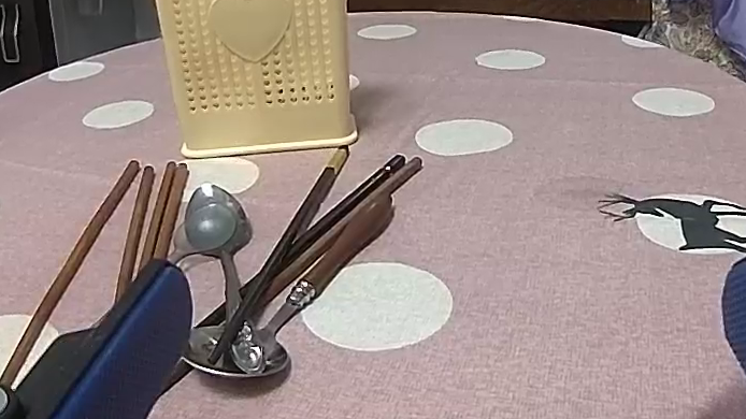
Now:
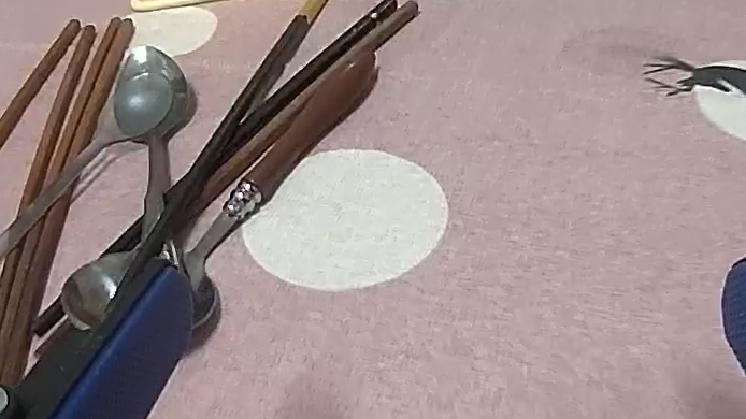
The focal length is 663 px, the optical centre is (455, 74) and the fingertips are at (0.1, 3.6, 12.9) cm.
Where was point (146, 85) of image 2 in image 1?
[214, 213]
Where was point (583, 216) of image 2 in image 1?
[549, 303]
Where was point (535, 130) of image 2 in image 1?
[515, 249]
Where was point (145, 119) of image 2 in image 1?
[214, 239]
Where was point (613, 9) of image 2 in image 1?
[576, 162]
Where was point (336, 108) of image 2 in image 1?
[365, 233]
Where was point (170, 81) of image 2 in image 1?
[232, 211]
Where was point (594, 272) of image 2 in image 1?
[558, 336]
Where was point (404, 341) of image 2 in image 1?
[426, 381]
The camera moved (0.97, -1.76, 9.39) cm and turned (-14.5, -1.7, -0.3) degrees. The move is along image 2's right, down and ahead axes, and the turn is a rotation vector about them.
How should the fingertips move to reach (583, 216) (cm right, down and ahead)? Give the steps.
In image 1: (549, 303)
Lens distortion: too large to triangulate
Depth ≈ 21.6 cm
Right of the camera ≈ 4.3 cm
Down from the camera ≈ 4.8 cm
Offset = (right, down, depth) − fingertips = (4.3, 4.8, 21.6) − (0.1, 3.6, 12.9) = (4.2, 1.2, 8.7) cm
If I closed now, would that point be between the fingertips? no
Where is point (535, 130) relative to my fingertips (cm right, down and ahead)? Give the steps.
In image 1: (515, 249)
Lens distortion: too large to triangulate
Depth ≈ 25.7 cm
Right of the camera = (x − centre x) × depth ÷ focal length = (535 − 455) × 25.7 ÷ 663 = 3.1 cm
Down from the camera = (y − centre y) × depth ÷ focal length = (130 − 74) × 25.7 ÷ 663 = 2.2 cm
Offset = (right, down, depth) − fingertips = (3.1, 2.2, 25.7) − (0.1, 3.6, 12.9) = (3.0, -1.4, 12.8) cm
If I closed now, would that point be between the fingertips? no
